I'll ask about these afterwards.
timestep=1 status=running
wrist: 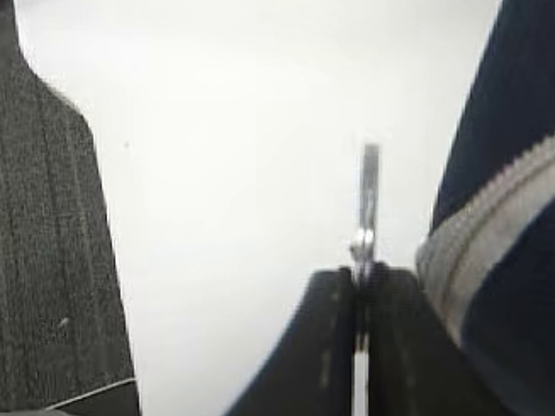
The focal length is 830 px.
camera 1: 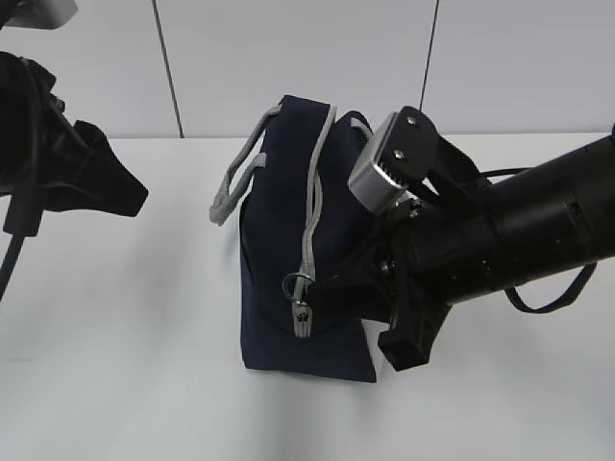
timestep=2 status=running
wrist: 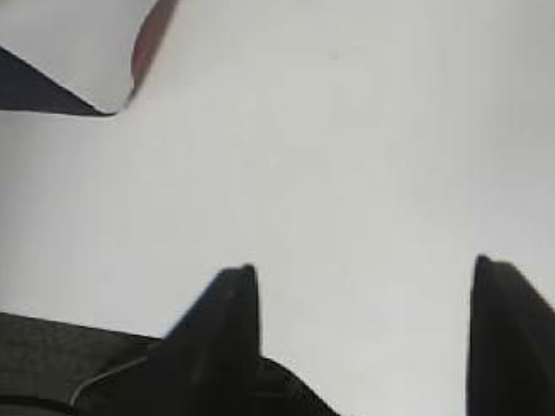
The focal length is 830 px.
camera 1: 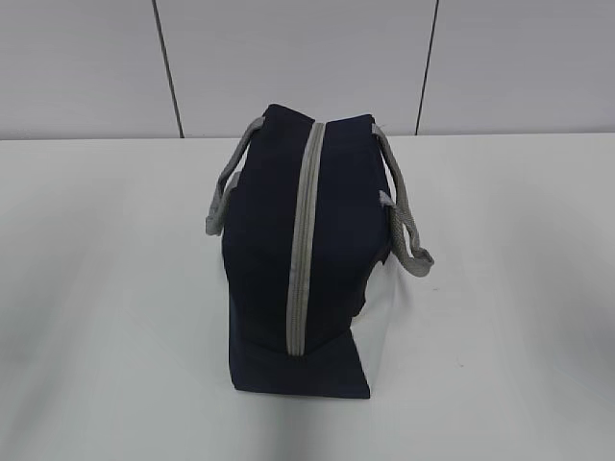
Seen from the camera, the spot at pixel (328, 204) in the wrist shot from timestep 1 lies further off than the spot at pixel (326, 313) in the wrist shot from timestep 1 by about 232 mm.
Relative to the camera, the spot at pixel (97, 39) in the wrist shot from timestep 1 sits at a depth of 396 mm.
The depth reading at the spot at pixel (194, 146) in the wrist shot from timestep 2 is 406 mm.
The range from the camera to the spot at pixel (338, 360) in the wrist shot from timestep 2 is 382 mm.
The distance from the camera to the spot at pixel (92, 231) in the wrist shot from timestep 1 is 1282 mm.
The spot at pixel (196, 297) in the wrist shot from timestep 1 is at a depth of 331 mm.
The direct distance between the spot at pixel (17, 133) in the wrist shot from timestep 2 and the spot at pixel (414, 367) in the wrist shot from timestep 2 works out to 229 mm.
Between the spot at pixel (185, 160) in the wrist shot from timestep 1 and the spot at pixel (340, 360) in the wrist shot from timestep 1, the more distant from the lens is the spot at pixel (185, 160) in the wrist shot from timestep 1.
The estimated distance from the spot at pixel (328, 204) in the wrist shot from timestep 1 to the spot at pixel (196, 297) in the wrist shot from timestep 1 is 63 mm.
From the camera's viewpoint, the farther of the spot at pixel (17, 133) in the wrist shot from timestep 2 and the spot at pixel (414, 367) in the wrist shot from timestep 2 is the spot at pixel (17, 133) in the wrist shot from timestep 2.
